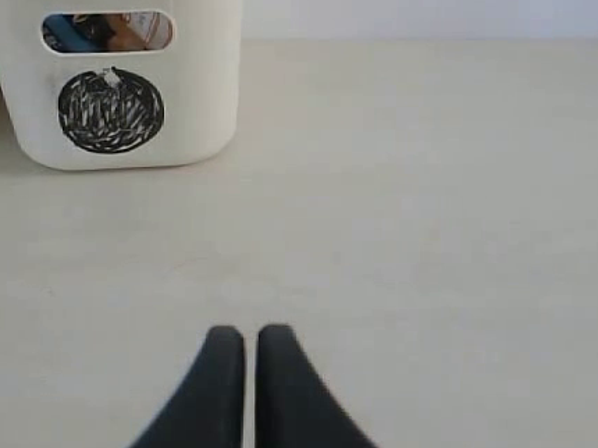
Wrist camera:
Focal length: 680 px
**Question:** what's the gap in depth from point (35, 432) to point (262, 121)
**Answer:** 22.7 centimeters

**Question:** At what distance from the camera does point (11, 221) appear?
**Answer:** 42.6 centimeters

**Question:** How much more distant than point (409, 445) is point (559, 135)?
**Answer:** 21.9 centimeters

**Question:** What is the distance between the camera and point (116, 383)?
**Answer:** 33.2 centimeters

**Question:** I want to know how far point (46, 331) is from the camera.
**Answer:** 35.5 centimeters

**Question:** Checking: how far is point (409, 445) from point (11, 221)?
**Answer:** 27.5 centimeters

